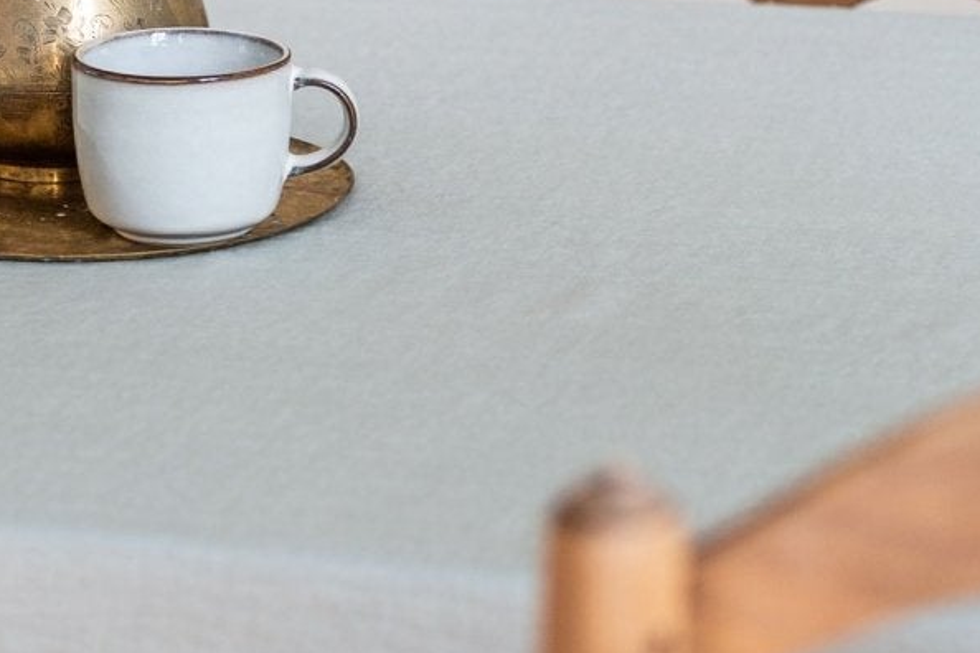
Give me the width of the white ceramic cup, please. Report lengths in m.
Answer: 0.09 metres
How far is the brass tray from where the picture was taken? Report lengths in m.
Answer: 1.95 metres
